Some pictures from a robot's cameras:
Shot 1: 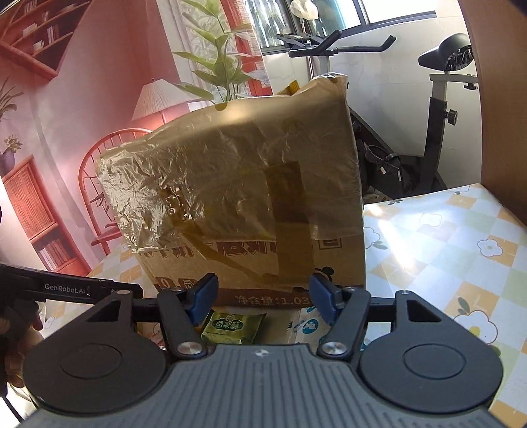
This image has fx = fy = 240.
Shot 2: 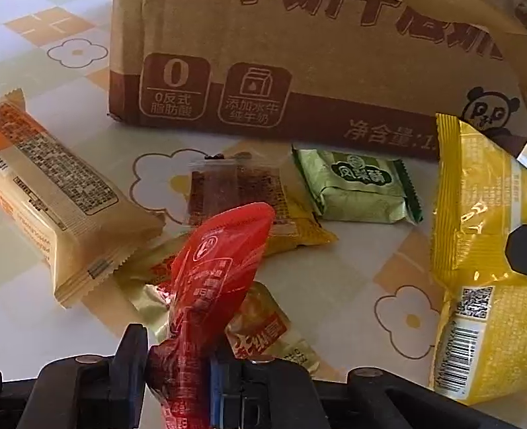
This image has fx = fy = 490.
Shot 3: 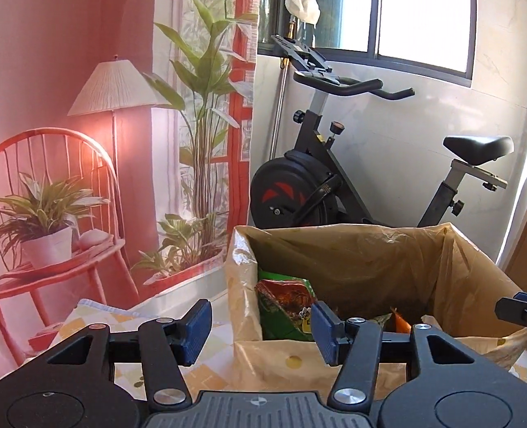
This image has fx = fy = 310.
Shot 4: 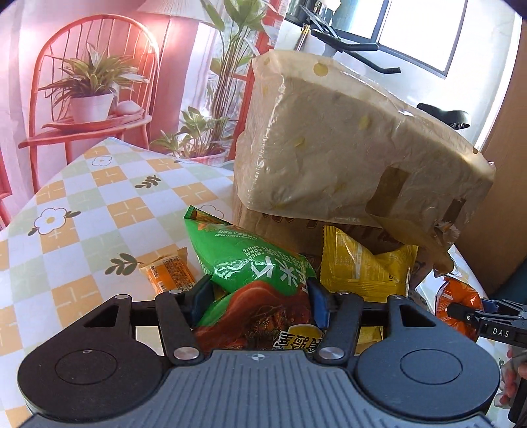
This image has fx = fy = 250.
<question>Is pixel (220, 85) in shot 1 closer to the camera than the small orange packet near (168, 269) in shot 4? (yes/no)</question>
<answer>no</answer>
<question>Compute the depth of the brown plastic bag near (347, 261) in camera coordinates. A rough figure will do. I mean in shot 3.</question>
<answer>36 cm</answer>
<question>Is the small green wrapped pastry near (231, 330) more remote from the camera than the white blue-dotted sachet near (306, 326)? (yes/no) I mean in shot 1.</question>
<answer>yes</answer>
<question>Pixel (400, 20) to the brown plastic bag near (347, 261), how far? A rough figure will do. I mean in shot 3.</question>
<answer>133 cm</answer>
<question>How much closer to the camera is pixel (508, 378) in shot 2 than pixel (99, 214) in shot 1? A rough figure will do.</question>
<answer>61 cm</answer>
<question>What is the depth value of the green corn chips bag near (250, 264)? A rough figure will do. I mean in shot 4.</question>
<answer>13 cm</answer>
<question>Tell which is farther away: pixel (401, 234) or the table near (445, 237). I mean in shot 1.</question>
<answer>pixel (401, 234)</answer>
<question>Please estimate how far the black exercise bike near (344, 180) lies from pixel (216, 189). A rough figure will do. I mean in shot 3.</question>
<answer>48 cm</answer>
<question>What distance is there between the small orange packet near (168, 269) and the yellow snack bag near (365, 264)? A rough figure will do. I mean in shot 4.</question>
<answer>19 cm</answer>
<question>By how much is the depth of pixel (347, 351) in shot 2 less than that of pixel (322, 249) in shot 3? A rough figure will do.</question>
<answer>14 cm</answer>
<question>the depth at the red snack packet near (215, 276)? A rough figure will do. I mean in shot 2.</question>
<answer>13 cm</answer>
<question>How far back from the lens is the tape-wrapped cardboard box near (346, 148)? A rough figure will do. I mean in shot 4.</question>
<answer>19 cm</answer>
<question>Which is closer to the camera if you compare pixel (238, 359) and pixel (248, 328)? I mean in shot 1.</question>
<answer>pixel (238, 359)</answer>
